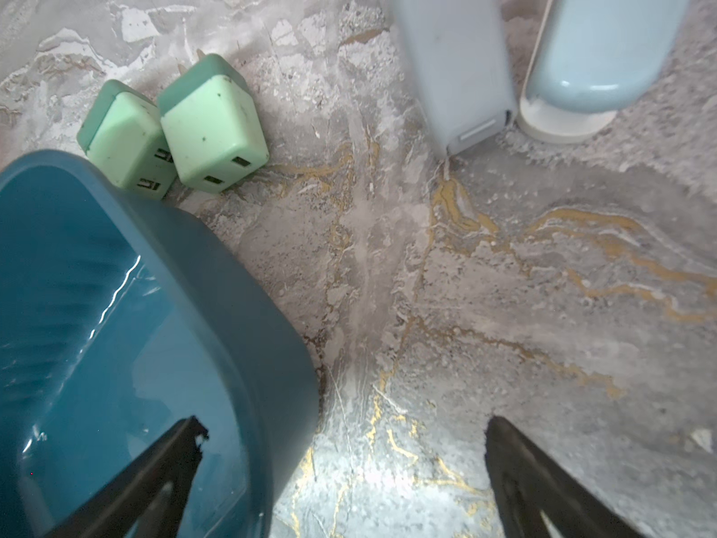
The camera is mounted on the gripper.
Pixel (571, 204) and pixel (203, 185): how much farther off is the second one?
3.3cm
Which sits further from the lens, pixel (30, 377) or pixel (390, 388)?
pixel (30, 377)
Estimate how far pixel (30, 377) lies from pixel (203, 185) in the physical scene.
16.3cm
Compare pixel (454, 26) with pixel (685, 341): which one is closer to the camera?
pixel (454, 26)
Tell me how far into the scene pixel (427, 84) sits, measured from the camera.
9.2cm
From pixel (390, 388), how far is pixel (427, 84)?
10.8cm
